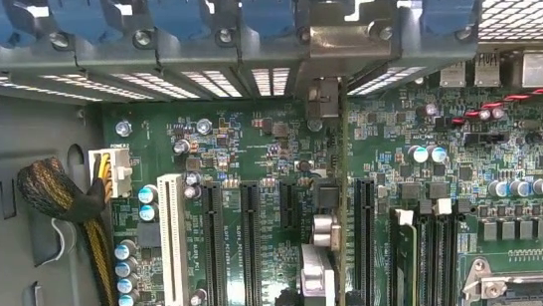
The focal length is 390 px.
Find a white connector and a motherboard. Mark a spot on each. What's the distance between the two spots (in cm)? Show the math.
White connector: at (169, 183), depth ≈ 19.8 cm
Motherboard: at (473, 193), depth ≈ 22.0 cm
Difference across the image ≈ 16.4 cm
Depth difference = 22.0 − 19.8 = 2.2 cm
Straight-line distance = √(difference across the image² + depth difference²) = √(16.4² + 2.2²) = 16.5 cm
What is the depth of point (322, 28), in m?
0.100
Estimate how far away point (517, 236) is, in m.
0.220
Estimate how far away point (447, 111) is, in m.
0.214
